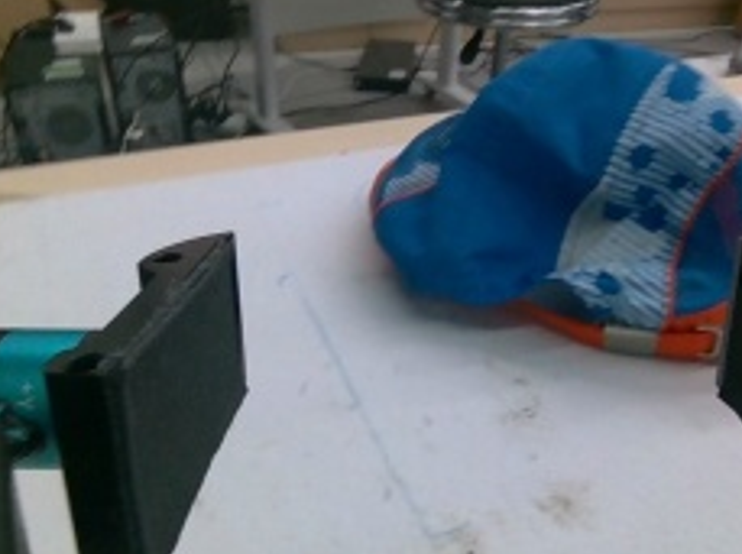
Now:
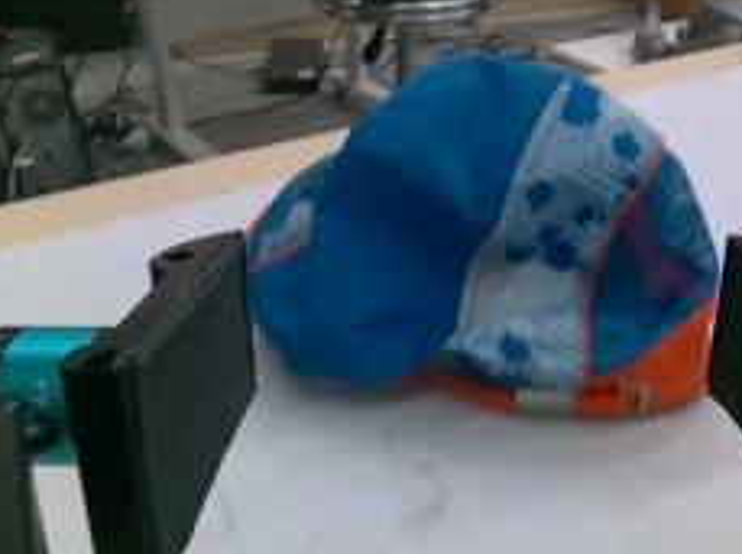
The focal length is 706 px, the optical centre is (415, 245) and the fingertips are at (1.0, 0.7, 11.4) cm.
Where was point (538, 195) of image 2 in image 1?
[639, 158]
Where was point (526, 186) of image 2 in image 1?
[629, 149]
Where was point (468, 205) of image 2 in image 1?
[576, 161]
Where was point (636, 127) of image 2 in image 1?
[731, 107]
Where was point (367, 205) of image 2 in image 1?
[489, 156]
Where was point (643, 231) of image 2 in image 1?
[730, 199]
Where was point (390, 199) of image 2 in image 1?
[508, 152]
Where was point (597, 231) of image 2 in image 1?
[688, 197]
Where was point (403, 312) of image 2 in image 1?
[510, 250]
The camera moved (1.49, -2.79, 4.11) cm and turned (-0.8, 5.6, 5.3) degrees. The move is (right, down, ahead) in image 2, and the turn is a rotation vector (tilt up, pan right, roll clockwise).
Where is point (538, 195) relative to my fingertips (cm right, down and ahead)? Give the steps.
Match in image 1: (639, 158)
Lens distortion: small
Without the rotation = (639, 158) rotated by (0.8, -5.6, -5.3) degrees = (556, 134)
Parallax in y = 134 − 195 = -61 px
Pixels from centre = 134 − 245 = -111 px
Depth = (focal length × move down − pixels from centre × move ahead) ÷ parallax = (706 × (-2.79) − (-111) × 4.11) ÷ (-61) = (-1969.74 − (-456.21)) ÷ (-61) = -1513.53 ÷ (-61) = 24.8 cm
Right of the camera = (x − centre x) × depth ÷ focal length = (538 − 415) × 24.8 ÷ 706 = 4.3 cm
Down from the camera = (y − centre y) × depth ÷ focal length = (195 − 245) × 24.8 ÷ 706 = -1.8 cm
From the fingertips = (right, down, depth) − fingertips = (4.3, -1.8, 24.8) − (1.0, 0.7, 11.4) = (3.3, -2.5, 13.4) cm
Is that point where the fingertips would close? no
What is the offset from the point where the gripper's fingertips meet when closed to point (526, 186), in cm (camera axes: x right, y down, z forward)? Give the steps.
Match in image 1: (629, 149)
Lens distortion: small
Without the rotation = (629, 149) rotated by (0.8, -5.6, -5.3) degrees = (546, 126)
Parallax in y = 126 − 186 = -60 px
Pixels from centre = 126 − 245 = -119 px
Depth = (focal length × move down − pixels from centre × move ahead) ÷ parallax = (706 × (-2.79) − (-119) × 4.11) ÷ (-60) = (-1969.74 − (-489.09)) ÷ (-60) = -1480.65 ÷ (-60) = 24.7 cm
Right of the camera = (x − centre x) × depth ÷ focal length = (526 − 415) × 24.7 ÷ 706 = 3.9 cm
Down from the camera = (y − centre y) × depth ÷ focal length = (186 − 245) × 24.7 ÷ 706 = -2.1 cm
From the fingertips = (right, down, depth) − fingertips = (3.9, -2.1, 24.7) − (1.0, 0.7, 11.4) = (2.9, -2.8, 13.3) cm
Is that point where the fingertips would close? no
